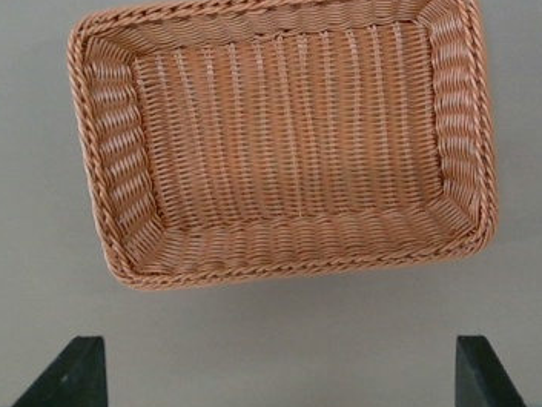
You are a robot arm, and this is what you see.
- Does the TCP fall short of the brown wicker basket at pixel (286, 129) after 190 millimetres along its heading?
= Yep
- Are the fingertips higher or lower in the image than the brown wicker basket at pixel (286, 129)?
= Lower
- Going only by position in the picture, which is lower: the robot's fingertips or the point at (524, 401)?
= The point at (524, 401)
